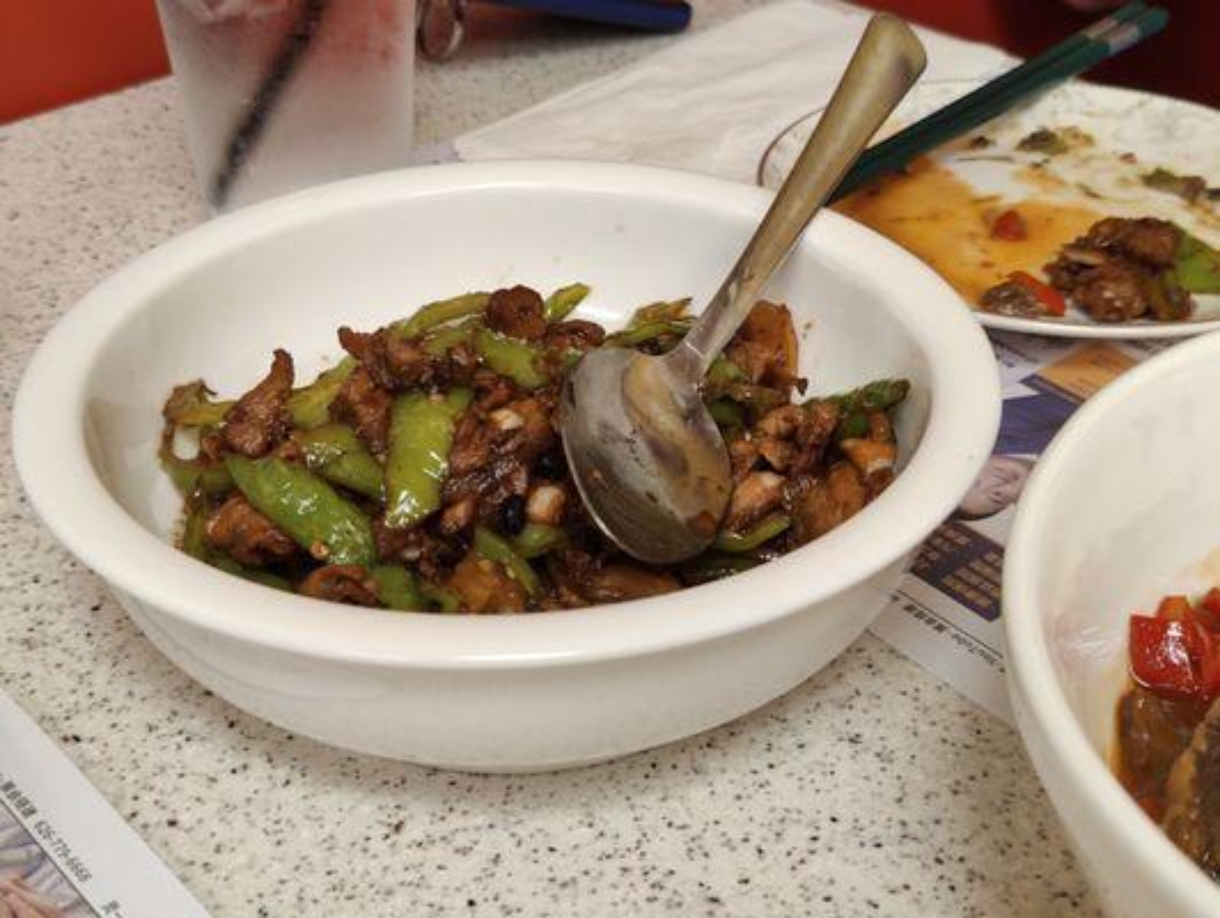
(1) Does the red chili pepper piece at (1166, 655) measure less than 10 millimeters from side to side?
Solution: No.
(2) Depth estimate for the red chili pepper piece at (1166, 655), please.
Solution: Estimated at 443 millimeters.
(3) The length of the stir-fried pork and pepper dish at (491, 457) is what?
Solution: Around 186 millimeters long.
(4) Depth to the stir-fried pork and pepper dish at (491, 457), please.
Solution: Depth: 517 millimeters.
